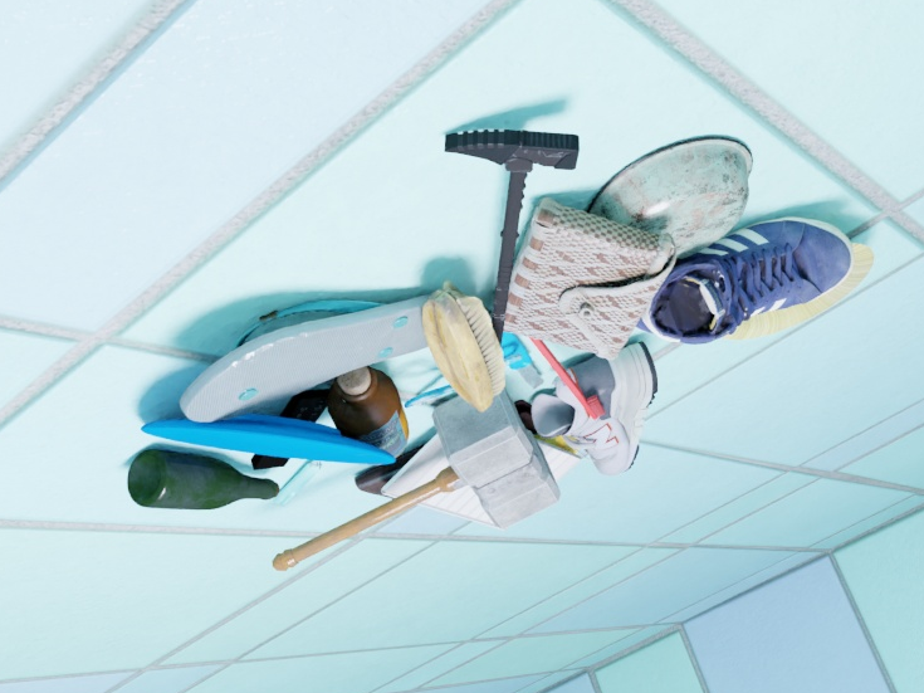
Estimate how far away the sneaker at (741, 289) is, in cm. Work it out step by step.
Opposite edges: (638, 323), (866, 248)
Physical size across the view ≈ 22.3 cm
Size in the image = √((866 - 638)² + (323 - 248)²) = 240 px
Focal length ≈ 1150 px
Distance from the camera = focal length × physical size / size in the image = 1150 × 22.3 / 240 = 106.9 cm
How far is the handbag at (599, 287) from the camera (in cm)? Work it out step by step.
Opposite edges: (516, 258), (652, 302)
Physical size across the view ≈ 12.5 cm
Size in the image = √((652 - 516)² + (302 - 258)²) = 143 px
Distance from the camera = focal length × physical size / size in the image = 1150 × 12.5 / 143 = 100.5 cm
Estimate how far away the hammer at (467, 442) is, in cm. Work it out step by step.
Opposite edges: (274, 556), (556, 500)
Physical size across the view ≈ 31.6 cm
Size in the image = √((556 - 274)² + (556 - 500)²) = 288 px
Distance from the camera = focal length × physical size / size in the image = 1150 × 31.6 / 288 = 126.2 cm
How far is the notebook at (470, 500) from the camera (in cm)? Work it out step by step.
Opposite edges: (381, 493), (579, 458)
Physical size across the view ≈ 23.8 cm
Size in the image = √((579 - 381)² + (493 - 458)²) = 201 px
Distance from the camera = focal length × physical size / size in the image = 1150 × 23.8 / 201 = 136.2 cm
